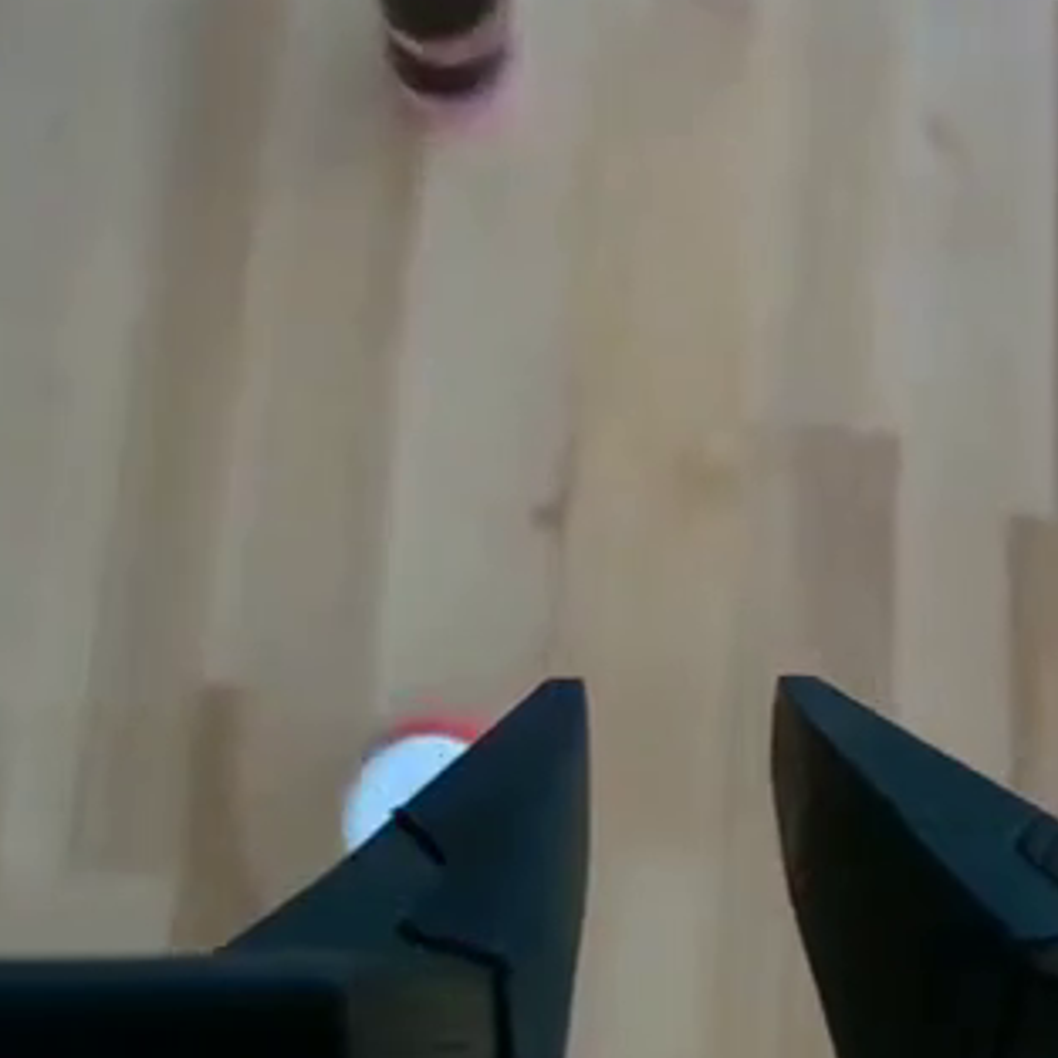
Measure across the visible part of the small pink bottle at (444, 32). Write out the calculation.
True size ≈ 2.9 cm
Edge pixels: (387, 32), (508, 32)
Size in the image = 508 - 387 = 121 px
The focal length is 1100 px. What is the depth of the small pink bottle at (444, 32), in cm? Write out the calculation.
Distance from the camera = focal length × true size / size in the image = 1100 × 2.9 / 121 = 26.4 cm
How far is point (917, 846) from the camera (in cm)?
7.1
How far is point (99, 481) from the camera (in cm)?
28.1
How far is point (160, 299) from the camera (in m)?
0.289
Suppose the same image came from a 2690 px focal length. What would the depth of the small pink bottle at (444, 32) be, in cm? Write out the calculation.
Distance from the camera = focal length × true size / size in the image = 2690 × 2.9 / 121 = 64.5 cm
